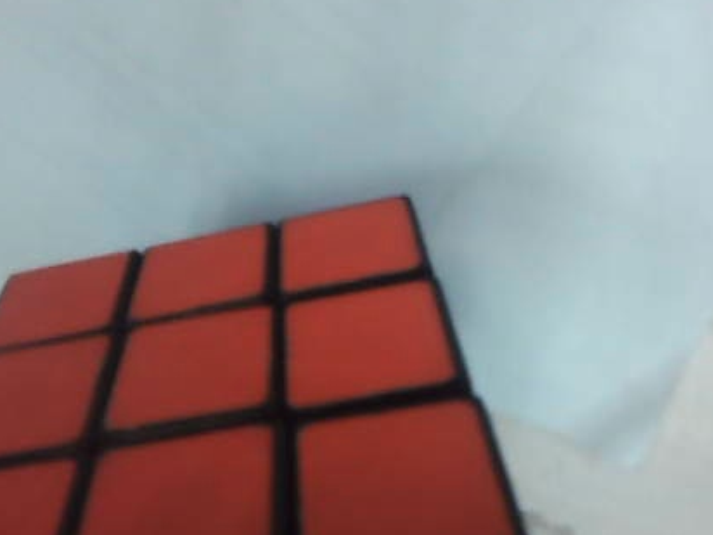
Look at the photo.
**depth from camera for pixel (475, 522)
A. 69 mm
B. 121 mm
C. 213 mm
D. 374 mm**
A

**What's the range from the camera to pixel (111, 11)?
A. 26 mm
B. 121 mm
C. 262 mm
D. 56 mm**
B

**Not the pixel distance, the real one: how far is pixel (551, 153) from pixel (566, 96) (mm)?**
9 mm

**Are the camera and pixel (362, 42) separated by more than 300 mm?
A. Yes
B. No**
B

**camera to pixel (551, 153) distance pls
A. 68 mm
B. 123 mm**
B

